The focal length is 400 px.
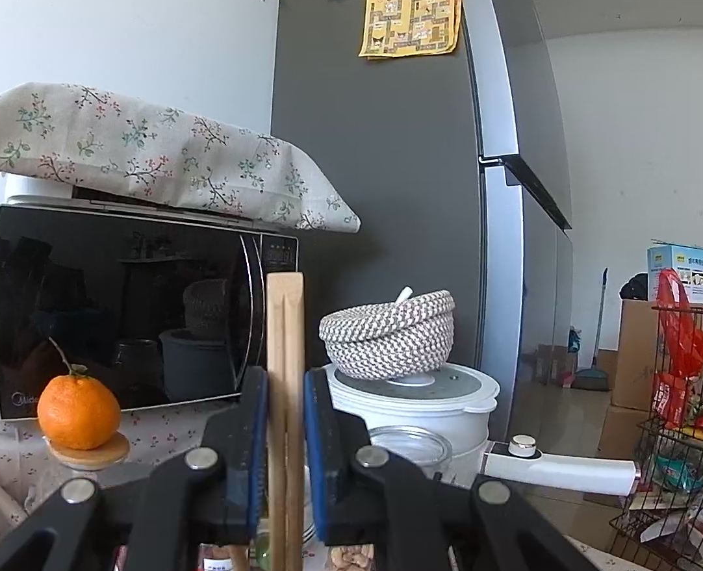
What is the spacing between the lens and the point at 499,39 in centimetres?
59.2

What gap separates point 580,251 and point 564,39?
1716mm

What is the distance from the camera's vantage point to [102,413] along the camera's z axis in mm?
294

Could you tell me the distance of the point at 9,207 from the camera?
29.5 cm

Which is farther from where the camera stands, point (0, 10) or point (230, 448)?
point (0, 10)

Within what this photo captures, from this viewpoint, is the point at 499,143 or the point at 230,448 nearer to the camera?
the point at 230,448

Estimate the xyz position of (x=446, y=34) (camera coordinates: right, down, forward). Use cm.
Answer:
(20.3, -47.8, 65.1)

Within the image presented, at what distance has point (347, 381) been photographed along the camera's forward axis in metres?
0.47

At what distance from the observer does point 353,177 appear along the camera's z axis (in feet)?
2.62

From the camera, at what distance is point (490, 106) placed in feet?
2.02

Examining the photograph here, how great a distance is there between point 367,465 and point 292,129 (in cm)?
94.5

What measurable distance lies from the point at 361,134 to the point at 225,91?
374mm

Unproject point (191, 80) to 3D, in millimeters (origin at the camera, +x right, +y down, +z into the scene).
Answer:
(-358, -487, 795)

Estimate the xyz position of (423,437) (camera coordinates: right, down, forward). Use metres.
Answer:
(0.072, 0.141, 0.353)

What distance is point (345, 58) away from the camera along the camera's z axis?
0.81 metres

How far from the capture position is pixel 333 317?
504 millimetres

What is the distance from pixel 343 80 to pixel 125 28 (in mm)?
517

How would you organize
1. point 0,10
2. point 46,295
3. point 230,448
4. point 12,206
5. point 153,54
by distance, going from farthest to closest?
point 153,54, point 0,10, point 46,295, point 12,206, point 230,448

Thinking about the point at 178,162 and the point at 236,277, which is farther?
the point at 236,277

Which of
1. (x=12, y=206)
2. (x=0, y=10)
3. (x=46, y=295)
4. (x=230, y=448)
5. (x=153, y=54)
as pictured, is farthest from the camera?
(x=153, y=54)

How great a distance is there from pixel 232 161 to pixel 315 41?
1.890 ft

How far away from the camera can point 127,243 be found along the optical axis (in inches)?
16.25

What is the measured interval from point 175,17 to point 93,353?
826mm
